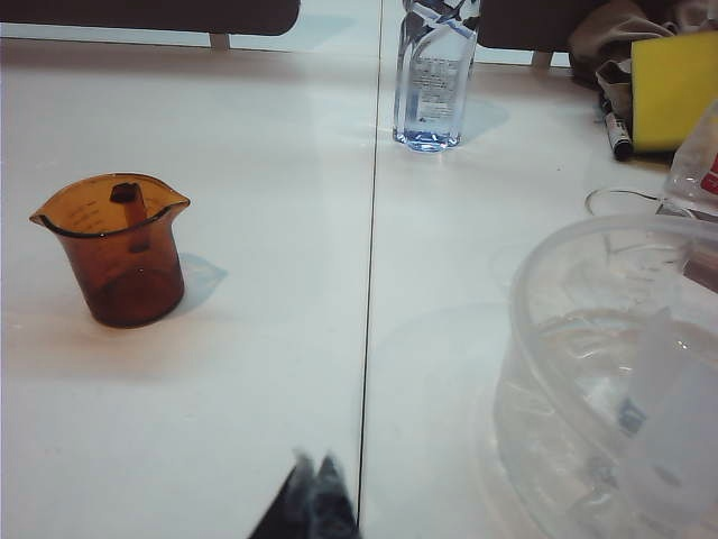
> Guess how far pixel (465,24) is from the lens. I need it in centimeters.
Approximately 38.8 centimeters
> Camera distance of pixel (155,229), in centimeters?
Approximately 24.5 centimeters
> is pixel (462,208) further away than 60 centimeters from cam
No
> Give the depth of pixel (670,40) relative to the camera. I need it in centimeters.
Approximately 44.3 centimeters
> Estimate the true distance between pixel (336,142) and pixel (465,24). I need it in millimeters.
Approximately 141 millimeters
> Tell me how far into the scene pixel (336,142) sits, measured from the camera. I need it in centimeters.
Approximately 45.5 centimeters
